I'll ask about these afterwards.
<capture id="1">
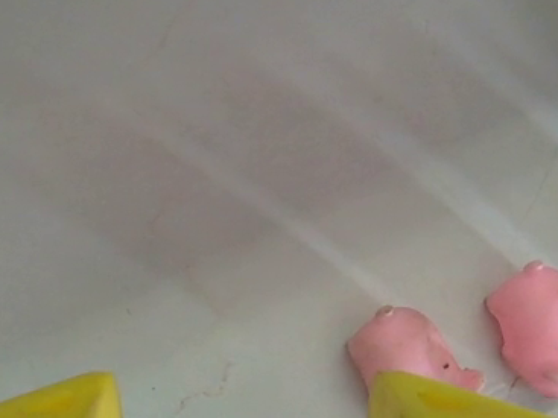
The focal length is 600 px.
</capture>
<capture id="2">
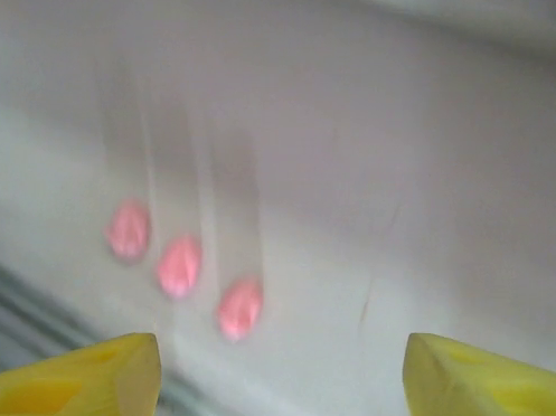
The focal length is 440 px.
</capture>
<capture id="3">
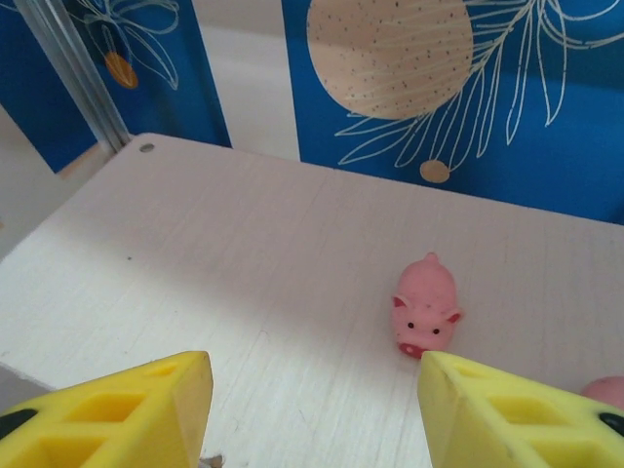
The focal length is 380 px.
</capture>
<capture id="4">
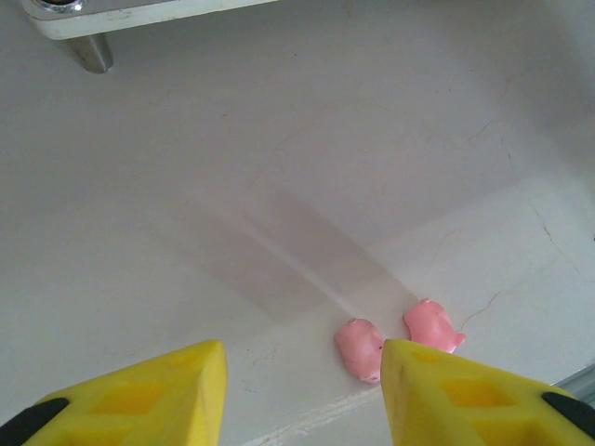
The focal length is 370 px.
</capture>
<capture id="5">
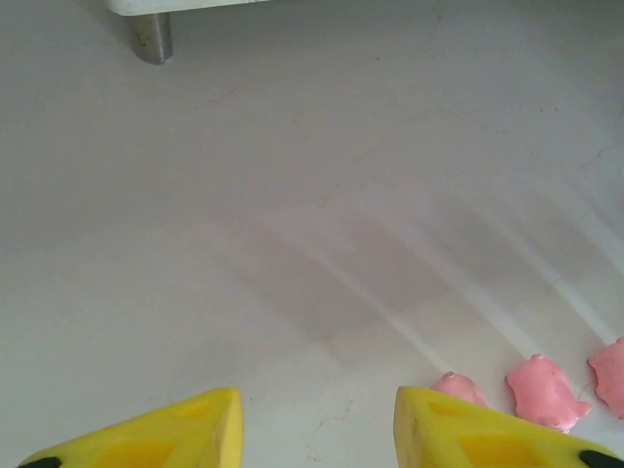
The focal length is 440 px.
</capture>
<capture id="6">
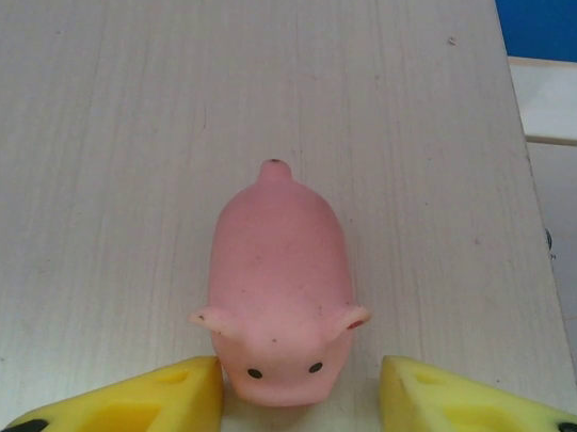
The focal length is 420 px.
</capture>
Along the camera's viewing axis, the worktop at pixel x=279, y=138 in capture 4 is 277 millimeters out.
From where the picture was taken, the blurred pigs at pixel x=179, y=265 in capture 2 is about 352 millimeters away.
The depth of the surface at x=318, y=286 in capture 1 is 213 millimeters.
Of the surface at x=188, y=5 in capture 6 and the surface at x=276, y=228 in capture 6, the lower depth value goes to the surface at x=276, y=228 in capture 6.
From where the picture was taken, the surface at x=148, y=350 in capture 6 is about 98 millimeters away.
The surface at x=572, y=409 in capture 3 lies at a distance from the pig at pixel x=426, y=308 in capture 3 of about 112 millimeters.
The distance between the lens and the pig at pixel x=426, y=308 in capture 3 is 176 millimeters.
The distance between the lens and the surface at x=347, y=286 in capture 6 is 80 millimeters.
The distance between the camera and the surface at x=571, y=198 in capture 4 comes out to 336 millimeters.
